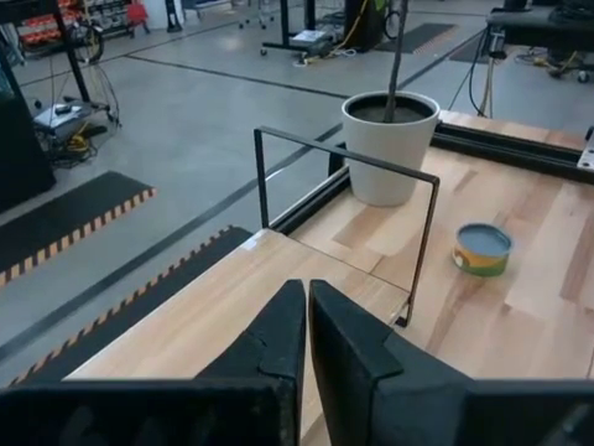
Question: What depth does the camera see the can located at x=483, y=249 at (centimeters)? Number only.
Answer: 48.9

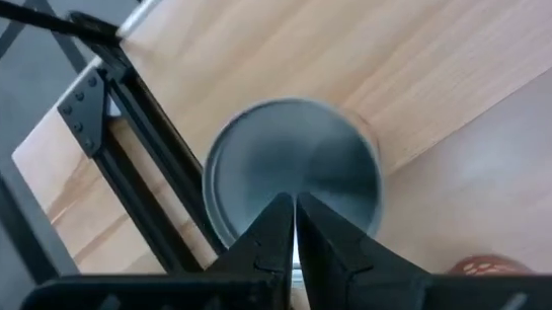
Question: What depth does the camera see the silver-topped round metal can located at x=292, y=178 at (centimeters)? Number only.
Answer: 12.6

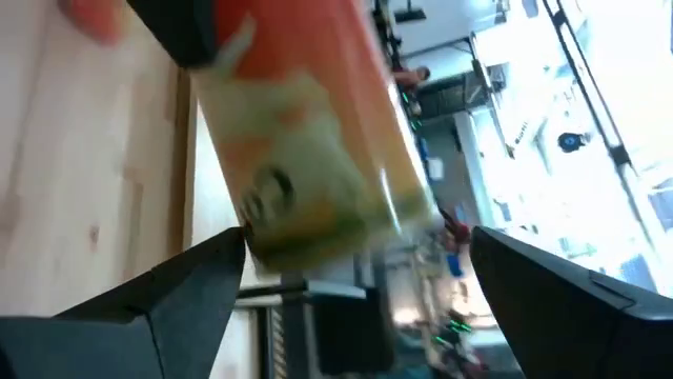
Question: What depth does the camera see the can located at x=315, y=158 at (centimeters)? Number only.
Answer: 9.9

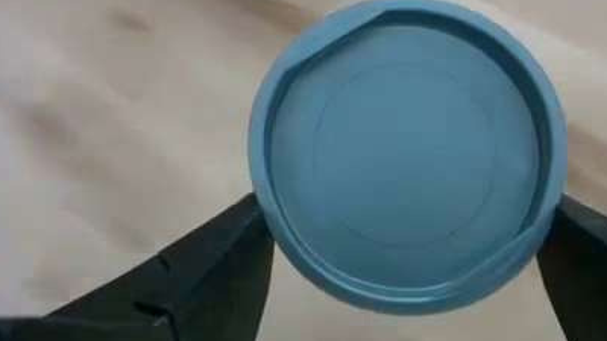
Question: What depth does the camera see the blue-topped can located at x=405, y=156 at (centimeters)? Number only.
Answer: 10.2

